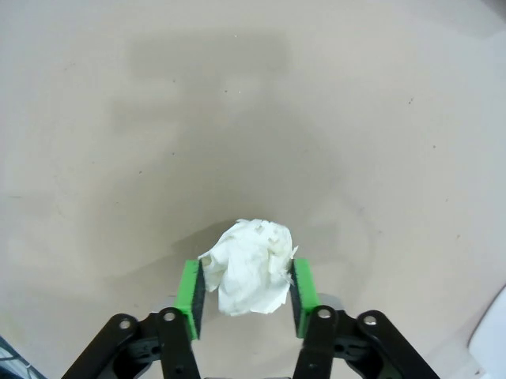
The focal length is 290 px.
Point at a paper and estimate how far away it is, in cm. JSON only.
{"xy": [247, 264], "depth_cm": 13.1}
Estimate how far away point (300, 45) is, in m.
0.13
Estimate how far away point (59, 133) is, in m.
0.13
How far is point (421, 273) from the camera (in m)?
0.20
